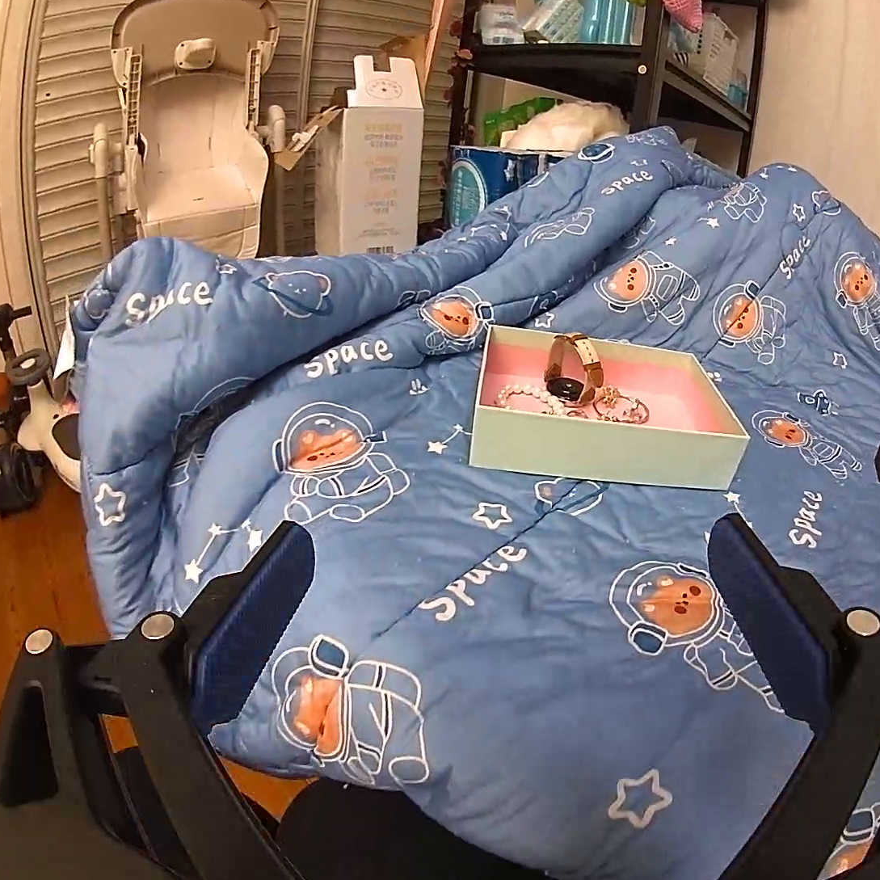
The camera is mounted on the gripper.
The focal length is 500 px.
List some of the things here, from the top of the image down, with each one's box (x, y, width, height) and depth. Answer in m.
1. white plastic basket: [688, 13, 51, 80]; 0.988 m
2. black metal shelf: [469, 44, 283, 89]; 0.799 m
3. white cardboard box: [313, 55, 111, 200]; 0.605 m
4. green pink box: [469, 326, 280, 164]; 0.325 m
5. brown wristwatch: [544, 333, 60, 73]; 0.436 m

